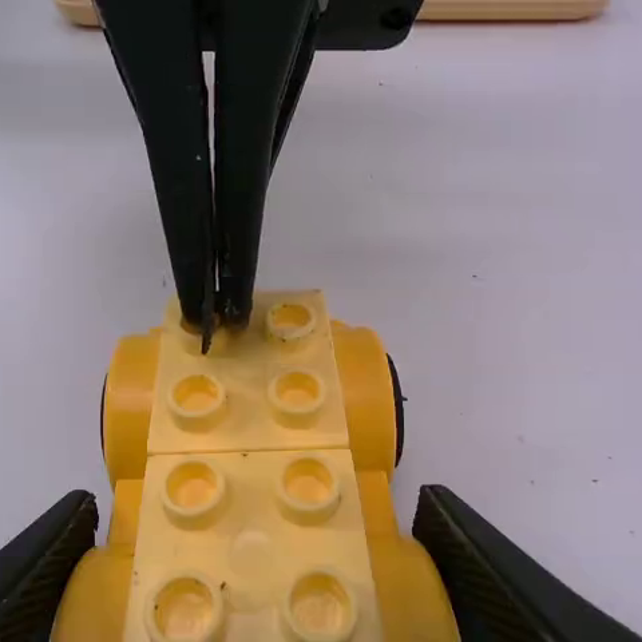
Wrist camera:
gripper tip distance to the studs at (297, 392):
2.5 cm.
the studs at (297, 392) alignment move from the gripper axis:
Right by 0.6 cm; up by 2.3 cm.
